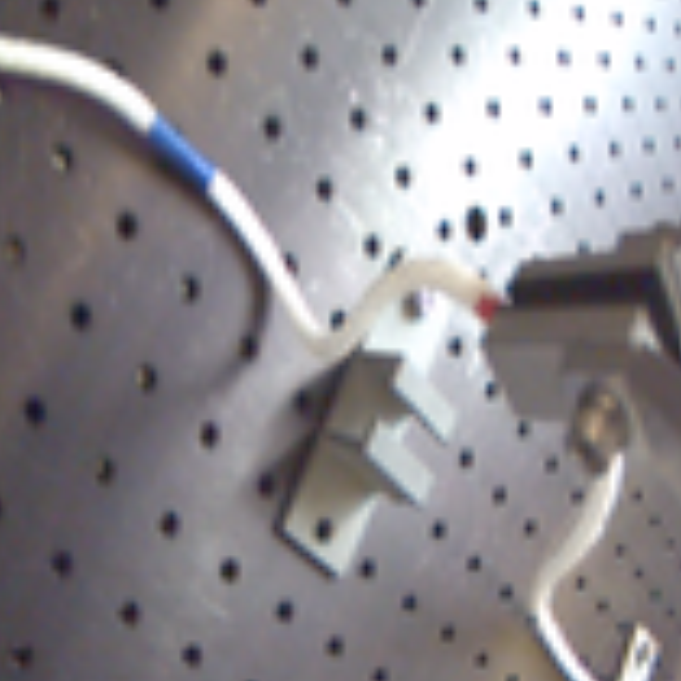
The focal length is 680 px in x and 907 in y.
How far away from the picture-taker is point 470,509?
0.891ft

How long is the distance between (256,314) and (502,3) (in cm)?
15.3

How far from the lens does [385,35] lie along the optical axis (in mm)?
243

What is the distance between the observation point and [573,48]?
303 mm

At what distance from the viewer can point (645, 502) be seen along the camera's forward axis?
0.346 m

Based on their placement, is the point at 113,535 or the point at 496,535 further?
the point at 496,535

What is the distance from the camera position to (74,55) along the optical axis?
18.2 centimetres

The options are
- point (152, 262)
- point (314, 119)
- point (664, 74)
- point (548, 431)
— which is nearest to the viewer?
point (152, 262)

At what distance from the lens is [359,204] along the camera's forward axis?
239 mm

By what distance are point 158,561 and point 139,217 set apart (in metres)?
0.079

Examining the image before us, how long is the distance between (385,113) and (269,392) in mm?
88

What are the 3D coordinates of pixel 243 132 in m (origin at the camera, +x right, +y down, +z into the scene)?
(-0.031, -0.050, 0.214)

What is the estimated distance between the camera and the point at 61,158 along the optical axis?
0.190 metres

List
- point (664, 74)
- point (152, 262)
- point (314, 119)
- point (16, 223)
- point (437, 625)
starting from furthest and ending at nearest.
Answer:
point (664, 74) > point (437, 625) > point (314, 119) > point (152, 262) > point (16, 223)

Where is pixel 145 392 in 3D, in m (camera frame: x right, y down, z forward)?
(-0.059, 0.012, 0.201)

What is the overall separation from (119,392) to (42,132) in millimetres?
61

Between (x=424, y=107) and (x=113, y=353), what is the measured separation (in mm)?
135

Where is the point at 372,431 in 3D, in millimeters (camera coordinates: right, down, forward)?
(10, 21, 210)

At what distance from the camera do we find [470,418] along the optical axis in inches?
10.62

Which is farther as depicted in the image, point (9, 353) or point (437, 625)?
point (437, 625)

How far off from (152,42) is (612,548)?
11.15 inches

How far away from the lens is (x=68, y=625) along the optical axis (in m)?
0.186

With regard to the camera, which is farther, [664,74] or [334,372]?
[664,74]
